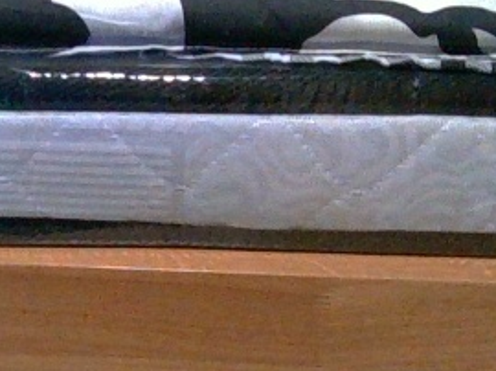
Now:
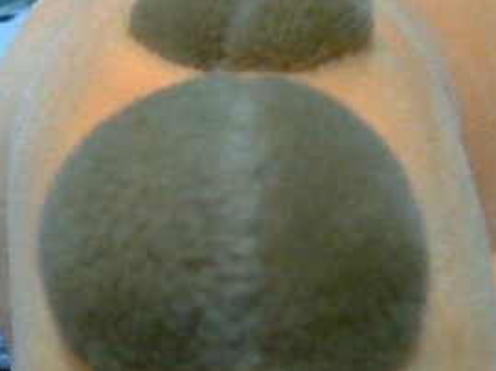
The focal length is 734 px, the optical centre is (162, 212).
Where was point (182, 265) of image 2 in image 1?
moved
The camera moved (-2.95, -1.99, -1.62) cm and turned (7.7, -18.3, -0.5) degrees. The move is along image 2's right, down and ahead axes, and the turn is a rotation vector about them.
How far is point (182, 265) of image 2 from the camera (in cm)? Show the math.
Same point in image 1: it moved, so can't triangulate
Depth ≈ 5.4 cm
